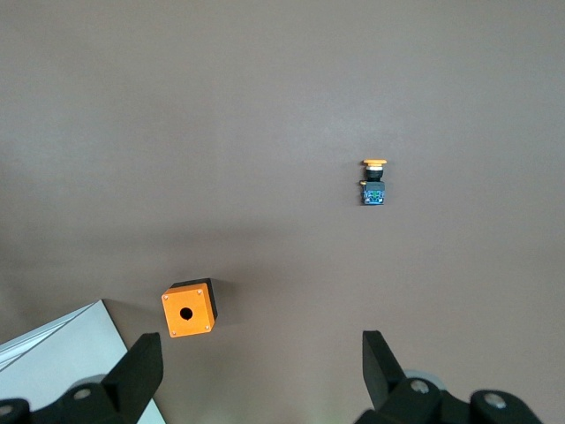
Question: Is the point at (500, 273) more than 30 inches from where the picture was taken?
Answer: no

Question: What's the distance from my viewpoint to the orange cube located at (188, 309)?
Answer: approximately 58.7 centimetres

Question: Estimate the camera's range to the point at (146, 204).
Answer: approximately 61.6 centimetres

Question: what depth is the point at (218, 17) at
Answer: approximately 57.2 centimetres

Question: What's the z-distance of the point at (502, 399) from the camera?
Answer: approximately 9.4 centimetres

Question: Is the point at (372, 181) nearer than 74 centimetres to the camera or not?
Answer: yes

